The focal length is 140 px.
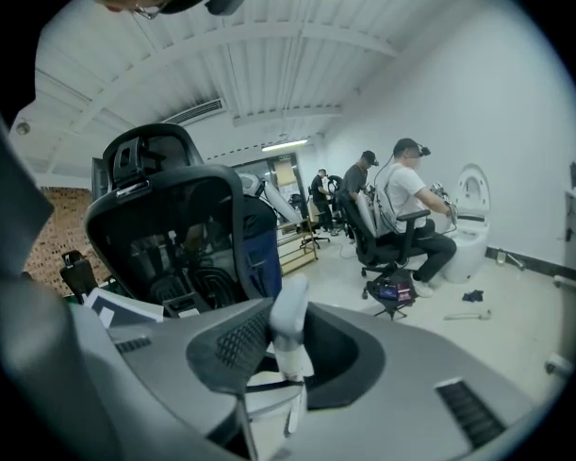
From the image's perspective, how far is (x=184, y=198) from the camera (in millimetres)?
310

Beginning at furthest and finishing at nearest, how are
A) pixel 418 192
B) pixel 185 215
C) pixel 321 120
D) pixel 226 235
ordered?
pixel 321 120, pixel 418 192, pixel 226 235, pixel 185 215

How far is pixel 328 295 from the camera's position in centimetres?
133.4

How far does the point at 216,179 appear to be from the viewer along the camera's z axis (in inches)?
13.09

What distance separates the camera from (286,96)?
6.640 feet

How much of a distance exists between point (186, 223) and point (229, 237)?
12.7 centimetres

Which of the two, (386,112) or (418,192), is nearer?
(418,192)

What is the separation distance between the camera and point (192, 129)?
183.2cm

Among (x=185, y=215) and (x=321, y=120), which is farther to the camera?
(x=321, y=120)

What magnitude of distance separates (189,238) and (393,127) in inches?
109.69

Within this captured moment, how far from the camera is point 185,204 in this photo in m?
0.317

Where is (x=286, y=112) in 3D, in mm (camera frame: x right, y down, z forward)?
(-41, -2440, 2432)

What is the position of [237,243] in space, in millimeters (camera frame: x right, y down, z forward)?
(-153, 40, 413)

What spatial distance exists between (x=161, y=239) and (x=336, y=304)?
1342 mm

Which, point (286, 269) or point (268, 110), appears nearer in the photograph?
point (286, 269)

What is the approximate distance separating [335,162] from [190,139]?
13.197 ft

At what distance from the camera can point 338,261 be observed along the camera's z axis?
6.475 feet

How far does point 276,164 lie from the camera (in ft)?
14.365

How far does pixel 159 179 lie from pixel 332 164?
14.003 ft

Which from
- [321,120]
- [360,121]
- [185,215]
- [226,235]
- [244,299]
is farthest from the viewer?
[321,120]

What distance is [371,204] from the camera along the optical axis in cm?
106.0

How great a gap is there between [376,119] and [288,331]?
119.89 inches

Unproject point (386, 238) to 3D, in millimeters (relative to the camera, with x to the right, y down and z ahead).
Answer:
(828, 67, 1062)
